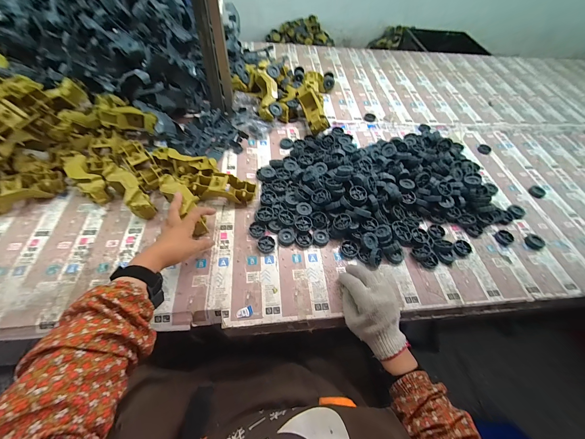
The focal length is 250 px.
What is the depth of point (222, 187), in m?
0.562
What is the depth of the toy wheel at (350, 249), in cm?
55.4
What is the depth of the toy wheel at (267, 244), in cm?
54.3
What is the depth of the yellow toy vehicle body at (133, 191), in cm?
57.4
